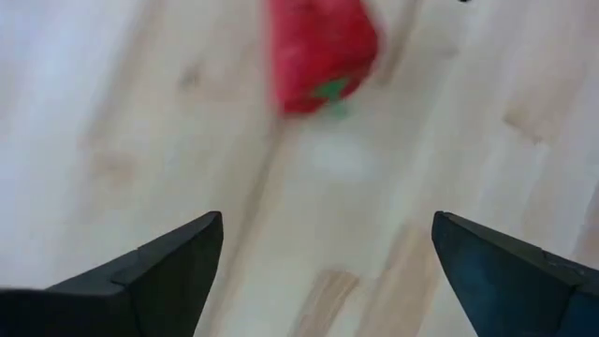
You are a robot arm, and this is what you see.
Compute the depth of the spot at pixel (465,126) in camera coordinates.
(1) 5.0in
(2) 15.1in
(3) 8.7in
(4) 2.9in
3
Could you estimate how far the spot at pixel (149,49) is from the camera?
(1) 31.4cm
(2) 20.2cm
2
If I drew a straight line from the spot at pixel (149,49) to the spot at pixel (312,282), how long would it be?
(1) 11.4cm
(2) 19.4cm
2
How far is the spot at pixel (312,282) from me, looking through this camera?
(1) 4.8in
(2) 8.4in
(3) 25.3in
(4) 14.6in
2
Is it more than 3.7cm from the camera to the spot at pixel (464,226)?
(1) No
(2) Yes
2
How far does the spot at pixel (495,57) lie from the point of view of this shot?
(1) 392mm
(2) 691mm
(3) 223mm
3
